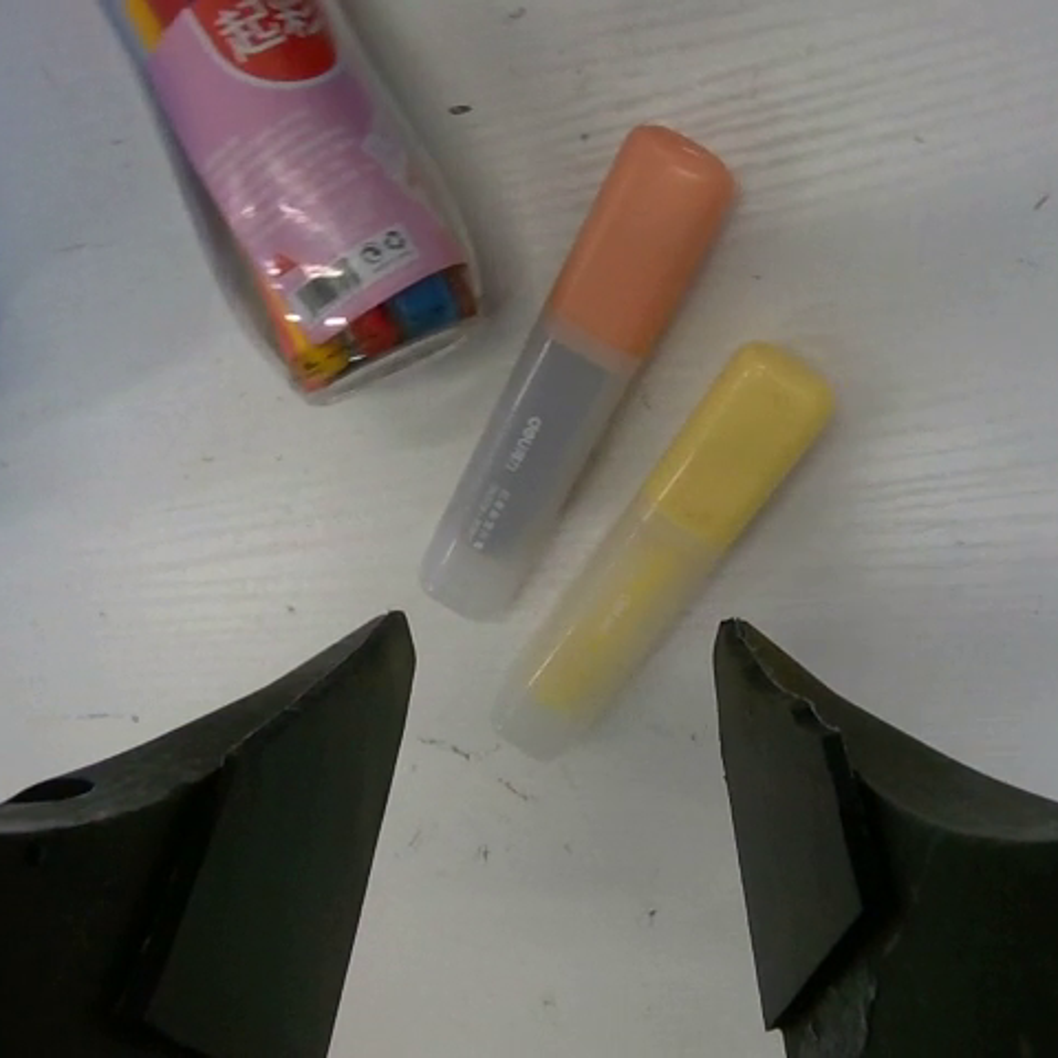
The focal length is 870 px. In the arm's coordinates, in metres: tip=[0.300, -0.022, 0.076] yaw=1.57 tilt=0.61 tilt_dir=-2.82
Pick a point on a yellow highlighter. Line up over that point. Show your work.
Yellow highlighter: at (765, 408)
Spot straight below the gripper: (619, 547)
Error right in the picture ≈ 0.031 m
Error up in the picture ≈ 0.034 m
Picture right, in the arm's axes = (cos(yaw), sin(yaw)) = (cos(1.57), sin(1.57)) = (0.001, 1.000)
Picture up, in the arm's axes = (-sin(yaw), cos(yaw)) = (-1.000, 0.001)
Move = error right × picture right + error up × picture up = 0.031 × (0.001, 1.000) + 0.034 × (-1.000, 0.001) = (-0.034, 0.031) m
Goal = tip + move = (0.300, -0.022) + (-0.034, 0.031) = (0.266, 0.009) m
Distance to move = √((-0.034)² + 0.031²) = 0.046 m
Lined up before the move (within 0.02 m)? 0.046 ≥ 0.02, so no
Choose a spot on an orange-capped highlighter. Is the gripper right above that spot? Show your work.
Orange-capped highlighter: at (664, 203)
Spot straight below the gripper: (619, 547)
Error right in the picture ≈ 0.010 m
Error up in the picture ≈ 0.073 m
Picture right, in the arm's axes = (cos(yaw), sin(yaw)) = (cos(1.57), sin(1.57)) = (0.001, 1.000)
Picture up, in the arm's axes = (-sin(yaw), cos(yaw)) = (-1.000, 0.001)
Move = error right × picture right + error up × picture up = 0.010 × (0.001, 1.000) + 0.073 × (-1.000, 0.001) = (-0.073, 0.010) m
Goal = tip + move = (0.300, -0.022) + (-0.073, 0.010) = (0.227, -0.012) m
Distance to move = √((-0.073)² + 0.010²) = 0.074 m
Lined up (within 0.02 m)? 0.074 ≥ 0.02, so no
